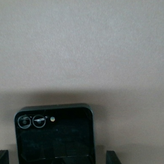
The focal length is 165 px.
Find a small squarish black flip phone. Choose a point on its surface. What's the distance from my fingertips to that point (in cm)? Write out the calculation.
Where the fingertips would meet: at (57, 154), depth ≈ 16.4 cm
Small squarish black flip phone: at (55, 152), depth ≈ 14.2 cm
Ahead = object depth - fingertip depth = 14.2 - 16.4 = -2.2 cm
Right of the fingertips ≈ 0.0 cm
Down from the fingertips ≈ -1.0 cm
Total distance = √(ahead² + right² + down²) = √((-2.2)² + 0.0² + (-1.0)²) = 2.4 cm
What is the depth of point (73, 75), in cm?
15.3
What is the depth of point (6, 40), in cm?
14.9
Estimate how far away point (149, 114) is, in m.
0.157
